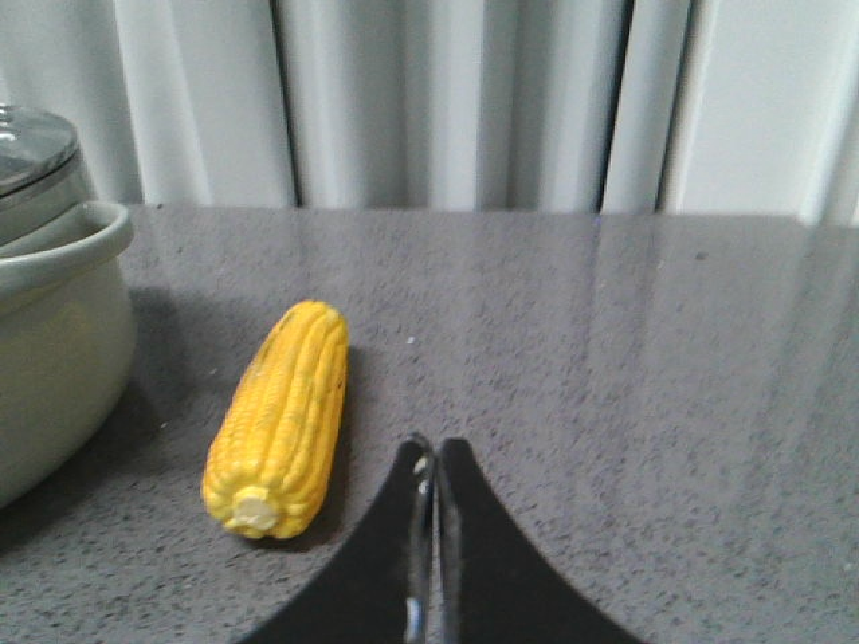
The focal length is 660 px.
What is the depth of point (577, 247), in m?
0.56
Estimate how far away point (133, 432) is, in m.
0.34
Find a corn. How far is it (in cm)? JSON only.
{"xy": [263, 489], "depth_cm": 25.6}
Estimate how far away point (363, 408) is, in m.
0.36
